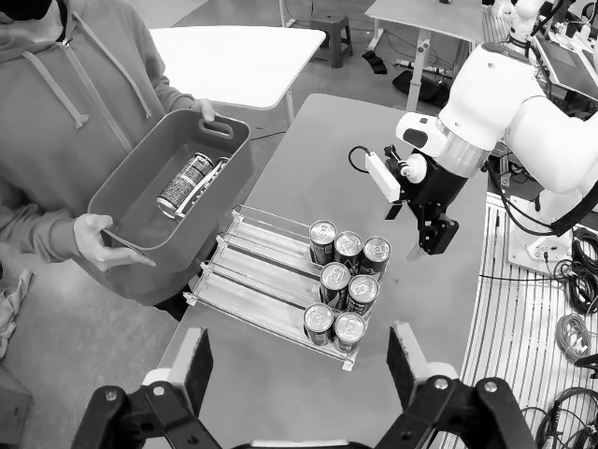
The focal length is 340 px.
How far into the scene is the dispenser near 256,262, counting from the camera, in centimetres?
74.5 centimetres
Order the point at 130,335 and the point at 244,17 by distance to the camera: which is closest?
the point at 130,335
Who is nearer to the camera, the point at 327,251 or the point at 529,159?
the point at 529,159
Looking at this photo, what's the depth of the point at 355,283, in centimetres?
55.9 centimetres
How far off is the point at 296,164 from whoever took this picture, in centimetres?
90.0 centimetres
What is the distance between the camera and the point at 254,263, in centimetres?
74.3 centimetres
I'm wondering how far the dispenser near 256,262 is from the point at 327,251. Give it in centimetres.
19.0 centimetres
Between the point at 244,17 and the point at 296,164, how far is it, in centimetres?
356.7 centimetres
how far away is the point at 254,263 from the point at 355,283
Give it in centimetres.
26.9 centimetres
